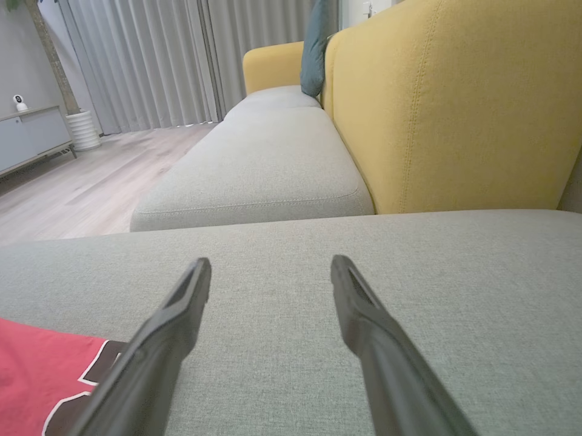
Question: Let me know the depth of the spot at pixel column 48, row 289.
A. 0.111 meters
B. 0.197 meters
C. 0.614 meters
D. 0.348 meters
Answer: D.

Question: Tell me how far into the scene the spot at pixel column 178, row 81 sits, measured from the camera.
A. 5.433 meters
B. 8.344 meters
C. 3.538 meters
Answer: C.

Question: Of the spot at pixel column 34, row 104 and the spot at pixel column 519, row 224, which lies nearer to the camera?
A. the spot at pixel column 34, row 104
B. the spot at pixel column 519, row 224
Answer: B.

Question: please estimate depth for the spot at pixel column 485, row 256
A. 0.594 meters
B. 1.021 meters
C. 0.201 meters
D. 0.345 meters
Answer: D.

